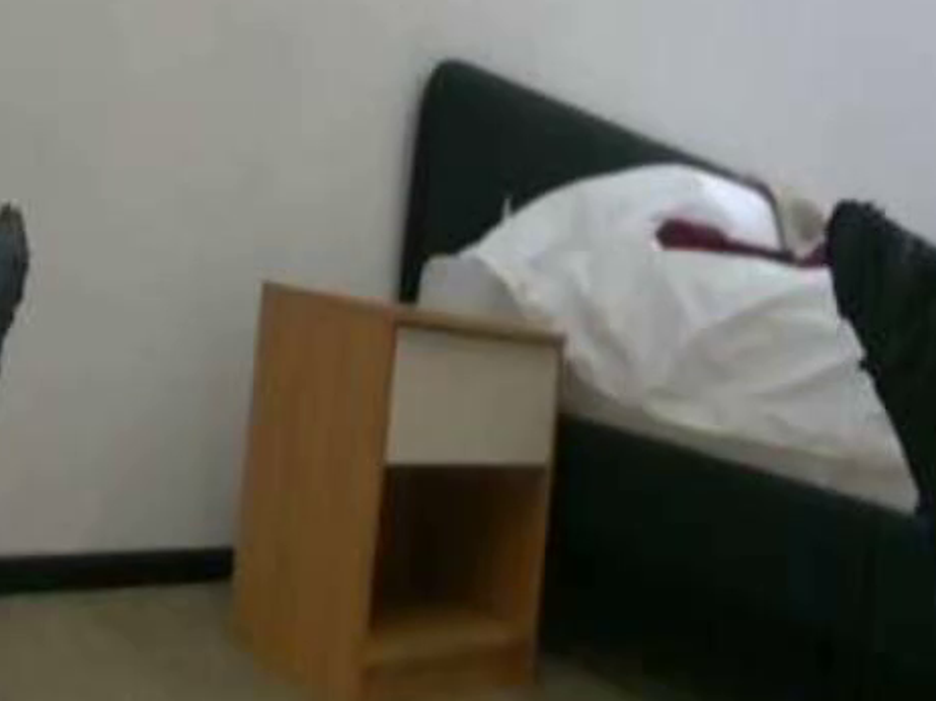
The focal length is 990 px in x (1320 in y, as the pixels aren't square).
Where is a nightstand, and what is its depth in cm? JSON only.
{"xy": [400, 422], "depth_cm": 139.7}
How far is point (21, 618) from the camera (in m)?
1.522
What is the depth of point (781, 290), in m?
1.461
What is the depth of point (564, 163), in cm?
221.9
